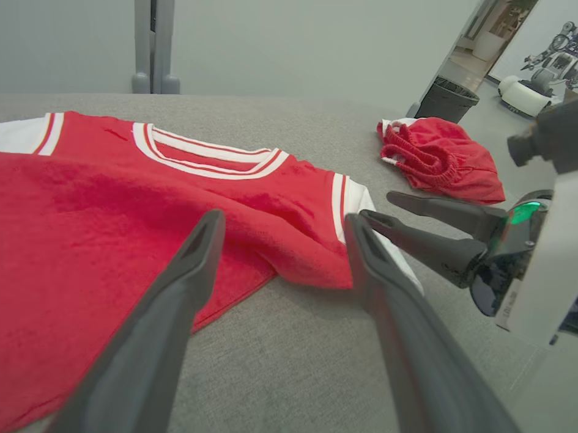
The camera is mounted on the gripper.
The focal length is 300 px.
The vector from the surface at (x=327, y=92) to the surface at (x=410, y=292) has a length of 100 cm.
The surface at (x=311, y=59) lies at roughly 86 cm from the camera.
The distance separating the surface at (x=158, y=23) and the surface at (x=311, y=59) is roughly 43 cm.
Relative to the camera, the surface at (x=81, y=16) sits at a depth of 53 cm.
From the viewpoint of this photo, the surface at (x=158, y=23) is 62 cm away.
